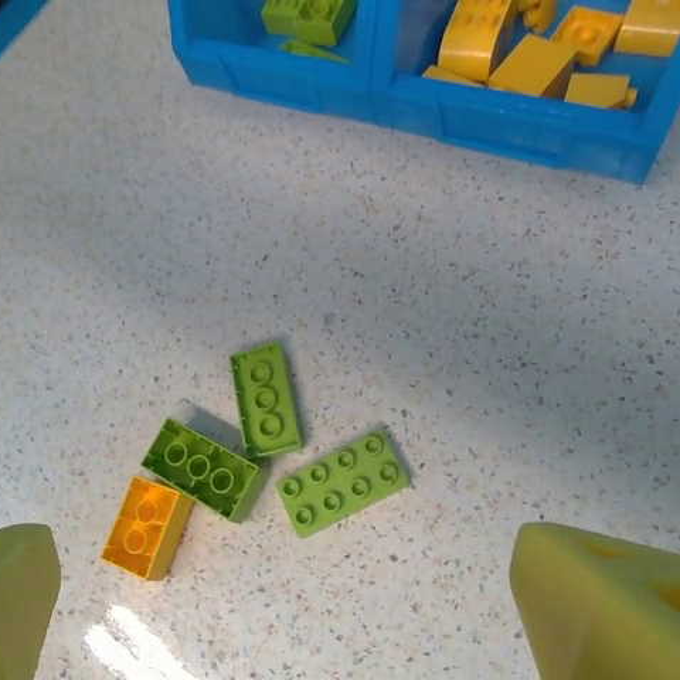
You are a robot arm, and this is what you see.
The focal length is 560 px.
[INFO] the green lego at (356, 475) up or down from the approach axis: down
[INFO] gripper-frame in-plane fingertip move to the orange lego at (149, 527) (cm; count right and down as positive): -7.1, 15.0
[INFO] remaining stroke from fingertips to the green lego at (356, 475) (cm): 15.9
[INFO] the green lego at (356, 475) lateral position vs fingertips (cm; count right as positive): 4.0
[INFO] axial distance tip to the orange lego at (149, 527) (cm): 15.7
